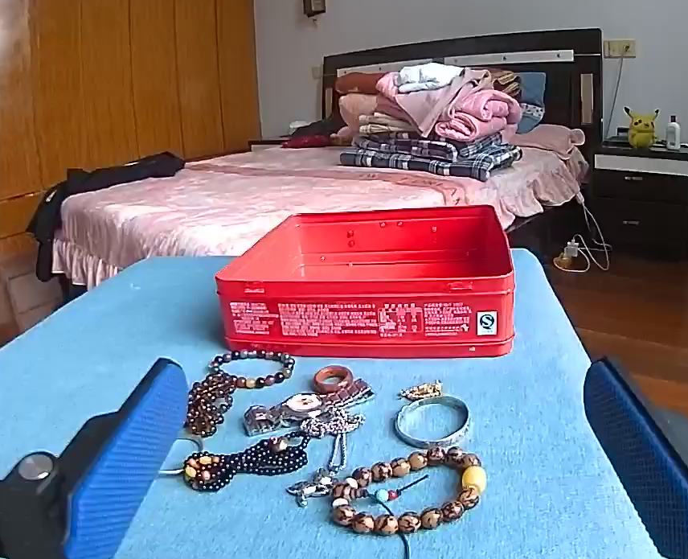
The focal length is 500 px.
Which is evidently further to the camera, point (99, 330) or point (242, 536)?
point (99, 330)

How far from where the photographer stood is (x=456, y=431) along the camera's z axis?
0.972ft

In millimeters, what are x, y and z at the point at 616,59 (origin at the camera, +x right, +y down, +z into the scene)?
(1338, -1055, 1984)

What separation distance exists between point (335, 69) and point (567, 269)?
87.41 inches

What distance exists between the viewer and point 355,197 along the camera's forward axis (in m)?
1.260

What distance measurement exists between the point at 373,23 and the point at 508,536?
326.8 cm

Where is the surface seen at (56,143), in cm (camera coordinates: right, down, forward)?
(-194.6, -83.9, 281.7)

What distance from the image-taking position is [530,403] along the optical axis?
308mm

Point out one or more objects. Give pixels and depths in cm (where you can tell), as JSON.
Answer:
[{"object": "red ring", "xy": [333, 381]}, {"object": "silver bangle", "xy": [433, 422]}, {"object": "dark bead bracelet", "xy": [253, 363]}, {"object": "watch", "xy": [295, 408], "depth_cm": 32.3}, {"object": "red open tin box", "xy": [367, 295], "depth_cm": 37.5}, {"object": "brown bead bracelet", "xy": [409, 487]}]

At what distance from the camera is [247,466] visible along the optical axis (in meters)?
0.276

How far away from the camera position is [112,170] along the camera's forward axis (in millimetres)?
1891

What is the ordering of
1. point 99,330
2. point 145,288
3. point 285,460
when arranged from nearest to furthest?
1. point 285,460
2. point 99,330
3. point 145,288

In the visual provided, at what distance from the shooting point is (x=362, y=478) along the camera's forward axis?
256 millimetres

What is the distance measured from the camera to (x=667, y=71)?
1828mm

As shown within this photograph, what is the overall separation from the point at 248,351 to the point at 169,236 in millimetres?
731

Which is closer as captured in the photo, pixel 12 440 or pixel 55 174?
pixel 12 440

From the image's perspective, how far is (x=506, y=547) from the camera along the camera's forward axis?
0.663ft

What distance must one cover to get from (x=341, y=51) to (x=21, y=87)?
223.2 centimetres
